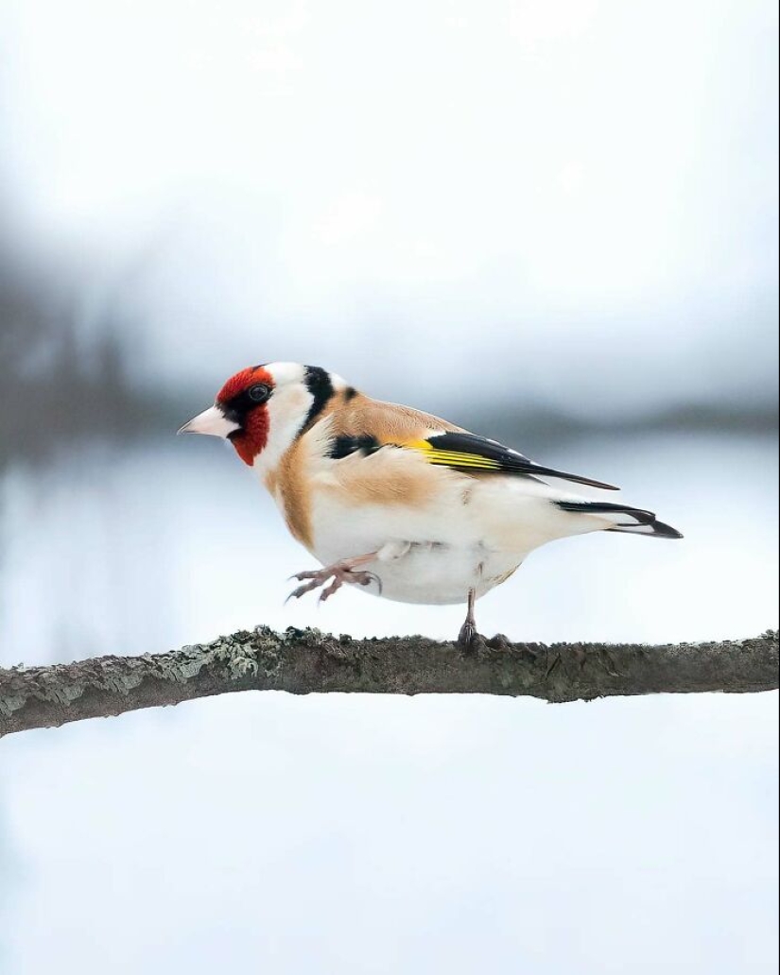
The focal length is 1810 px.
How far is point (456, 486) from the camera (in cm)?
42.8
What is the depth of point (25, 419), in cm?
53.6
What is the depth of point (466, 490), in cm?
42.9
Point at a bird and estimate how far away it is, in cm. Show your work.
Pixel: (401, 490)
Endpoints: (190, 420), (679, 538)
Size in the image = √((679 − 190)² + (538 − 420)²) = 503 px
Actual size ≈ 12.0 cm
Depth = focal length × actual size ÷ size in the image = 1810 × 12.0 ÷ 503 = 43.2 cm
